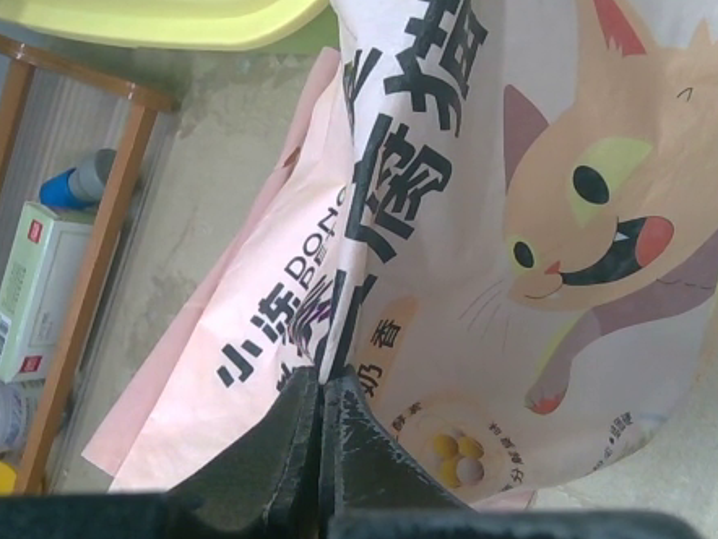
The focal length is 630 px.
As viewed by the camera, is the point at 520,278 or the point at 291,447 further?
the point at 520,278

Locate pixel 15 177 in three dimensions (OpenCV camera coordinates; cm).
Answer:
(-27.2, -7.3, 49.8)

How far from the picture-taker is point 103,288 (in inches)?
17.10

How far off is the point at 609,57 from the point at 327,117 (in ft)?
0.300

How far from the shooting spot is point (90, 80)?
0.393 m

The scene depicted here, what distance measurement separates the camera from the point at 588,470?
19.6cm

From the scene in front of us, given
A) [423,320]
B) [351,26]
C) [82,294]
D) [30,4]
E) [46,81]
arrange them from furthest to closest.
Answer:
1. [46,81]
2. [82,294]
3. [30,4]
4. [423,320]
5. [351,26]

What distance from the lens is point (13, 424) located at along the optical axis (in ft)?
1.358

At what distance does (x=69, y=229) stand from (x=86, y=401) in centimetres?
12.7

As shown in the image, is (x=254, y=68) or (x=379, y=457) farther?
(x=254, y=68)

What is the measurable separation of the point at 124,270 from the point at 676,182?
35.9 centimetres

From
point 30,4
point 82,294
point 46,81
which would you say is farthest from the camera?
point 46,81

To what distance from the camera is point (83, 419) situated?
1.433 feet

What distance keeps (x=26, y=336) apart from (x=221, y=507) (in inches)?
14.73

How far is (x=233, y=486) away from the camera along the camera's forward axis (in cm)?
8.1

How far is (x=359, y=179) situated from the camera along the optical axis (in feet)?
0.420

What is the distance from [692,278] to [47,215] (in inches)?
13.80

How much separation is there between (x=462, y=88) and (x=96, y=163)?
0.329 metres

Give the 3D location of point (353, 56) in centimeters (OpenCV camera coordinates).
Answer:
(-0.1, -4.5, 13.2)

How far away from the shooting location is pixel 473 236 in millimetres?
155

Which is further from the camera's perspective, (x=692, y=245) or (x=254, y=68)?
(x=254, y=68)

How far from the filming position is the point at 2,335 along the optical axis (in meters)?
0.399

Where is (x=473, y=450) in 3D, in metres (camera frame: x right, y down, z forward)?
(0.031, 0.050, 0.172)
